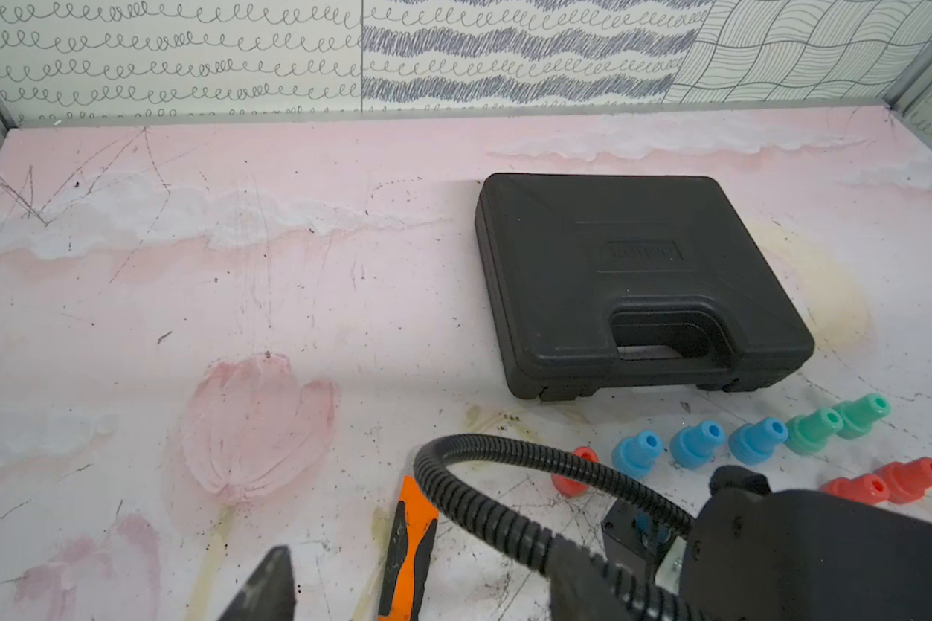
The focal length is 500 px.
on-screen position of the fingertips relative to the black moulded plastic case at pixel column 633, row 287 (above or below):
below
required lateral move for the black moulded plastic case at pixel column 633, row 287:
right
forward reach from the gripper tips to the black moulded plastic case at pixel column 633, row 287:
0.282m
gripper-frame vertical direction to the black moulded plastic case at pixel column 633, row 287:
down
